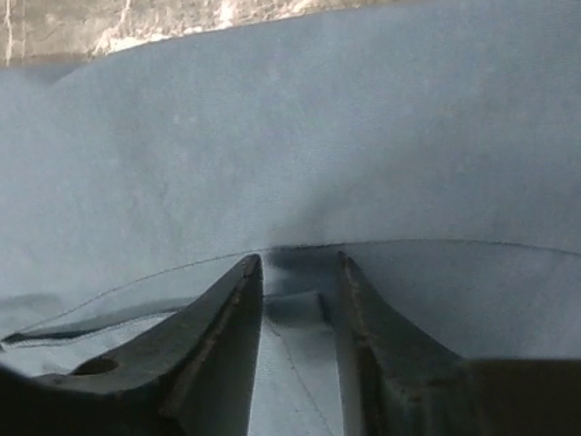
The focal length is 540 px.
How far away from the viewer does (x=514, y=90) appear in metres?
0.134

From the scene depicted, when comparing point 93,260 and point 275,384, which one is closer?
point 275,384

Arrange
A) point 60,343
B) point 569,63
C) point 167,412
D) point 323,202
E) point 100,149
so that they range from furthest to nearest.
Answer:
point 60,343 > point 100,149 > point 323,202 > point 569,63 > point 167,412

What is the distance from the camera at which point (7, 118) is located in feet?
0.621

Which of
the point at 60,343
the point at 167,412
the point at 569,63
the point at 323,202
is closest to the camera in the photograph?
the point at 167,412

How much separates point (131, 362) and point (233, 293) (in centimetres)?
3.7

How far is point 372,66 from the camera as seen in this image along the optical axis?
5.66 inches

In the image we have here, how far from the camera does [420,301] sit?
0.153m

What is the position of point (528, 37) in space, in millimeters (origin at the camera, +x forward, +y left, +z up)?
(129, -59, 45)

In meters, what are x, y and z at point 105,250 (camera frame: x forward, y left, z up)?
(0.197, 0.066, -0.012)

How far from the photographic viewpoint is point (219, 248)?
0.579 feet

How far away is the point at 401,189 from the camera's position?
0.490ft

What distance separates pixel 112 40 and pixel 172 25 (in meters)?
0.022

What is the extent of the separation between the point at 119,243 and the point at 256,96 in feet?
0.252

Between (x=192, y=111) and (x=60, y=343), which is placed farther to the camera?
(x=60, y=343)

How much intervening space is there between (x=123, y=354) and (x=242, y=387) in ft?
0.127

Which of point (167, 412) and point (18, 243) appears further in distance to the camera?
point (18, 243)

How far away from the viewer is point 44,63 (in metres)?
0.180

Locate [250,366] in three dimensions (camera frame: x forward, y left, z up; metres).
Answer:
(0.128, 0.009, -0.035)

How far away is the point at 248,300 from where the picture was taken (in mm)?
125

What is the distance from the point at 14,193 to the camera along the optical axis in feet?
0.666

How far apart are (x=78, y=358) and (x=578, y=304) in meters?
0.171

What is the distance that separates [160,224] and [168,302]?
0.027 meters
